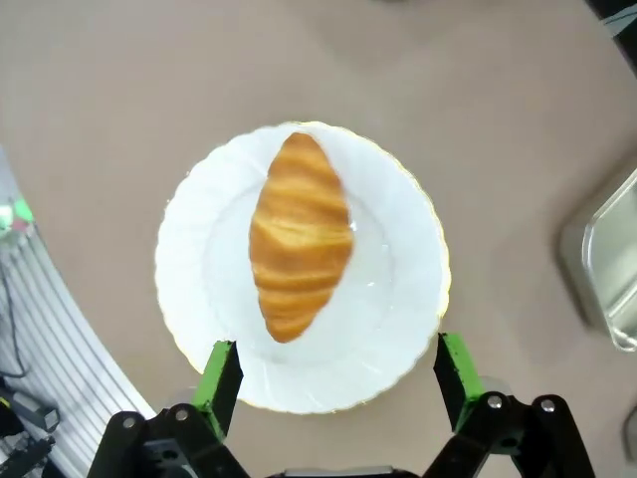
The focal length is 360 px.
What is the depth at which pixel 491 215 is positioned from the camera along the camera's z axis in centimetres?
25.8

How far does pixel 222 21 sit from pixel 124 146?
5.39 inches

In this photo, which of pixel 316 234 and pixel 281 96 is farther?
pixel 281 96

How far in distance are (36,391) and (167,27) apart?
645 mm

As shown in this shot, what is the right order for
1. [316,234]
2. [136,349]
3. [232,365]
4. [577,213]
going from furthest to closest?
[136,349]
[577,213]
[316,234]
[232,365]

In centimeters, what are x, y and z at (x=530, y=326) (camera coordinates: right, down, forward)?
(18.2, 6.7, 26.5)

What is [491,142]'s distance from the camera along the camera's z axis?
0.252 m

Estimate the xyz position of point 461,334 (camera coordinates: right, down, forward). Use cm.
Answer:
(11.6, 7.0, 27.0)

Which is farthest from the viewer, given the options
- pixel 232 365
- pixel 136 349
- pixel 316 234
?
pixel 136 349

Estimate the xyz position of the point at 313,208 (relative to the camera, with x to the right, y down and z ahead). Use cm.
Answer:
(-0.4, -2.4, 21.8)

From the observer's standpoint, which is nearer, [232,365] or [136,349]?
[232,365]

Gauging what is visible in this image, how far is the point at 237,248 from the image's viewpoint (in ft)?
0.878

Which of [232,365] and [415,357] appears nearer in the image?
[232,365]

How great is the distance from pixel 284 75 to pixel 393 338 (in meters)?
0.219

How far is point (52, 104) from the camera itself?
0.271 metres

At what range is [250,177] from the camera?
260 mm

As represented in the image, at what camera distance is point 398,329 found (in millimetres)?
258

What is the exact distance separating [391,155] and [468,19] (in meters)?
0.145

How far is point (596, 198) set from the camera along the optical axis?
232 millimetres

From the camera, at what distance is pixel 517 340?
0.267 meters

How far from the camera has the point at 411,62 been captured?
0.820ft

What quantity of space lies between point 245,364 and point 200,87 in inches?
9.00

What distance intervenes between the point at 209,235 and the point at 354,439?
214 mm
